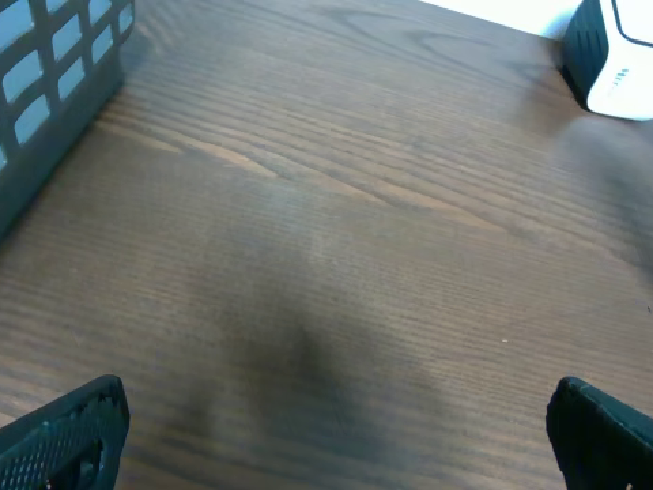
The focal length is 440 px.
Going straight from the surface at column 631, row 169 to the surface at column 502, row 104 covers 12.5cm.
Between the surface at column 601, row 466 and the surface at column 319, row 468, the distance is 13.3cm.
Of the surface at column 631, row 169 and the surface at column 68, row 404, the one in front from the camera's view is the surface at column 68, row 404.
